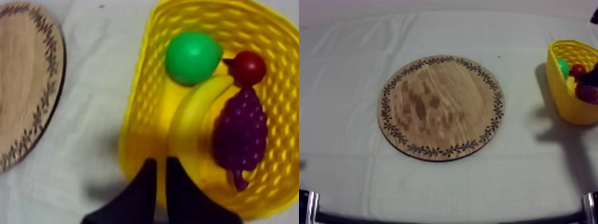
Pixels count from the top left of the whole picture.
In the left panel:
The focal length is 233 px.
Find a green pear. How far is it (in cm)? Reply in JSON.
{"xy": [192, 58], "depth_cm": 23.6}
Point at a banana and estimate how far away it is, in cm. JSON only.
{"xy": [194, 116], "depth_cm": 27.1}
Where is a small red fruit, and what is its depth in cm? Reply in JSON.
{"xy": [248, 67], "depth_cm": 26.2}
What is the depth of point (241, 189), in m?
0.245
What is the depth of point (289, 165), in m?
0.214
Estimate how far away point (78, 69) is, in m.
0.305
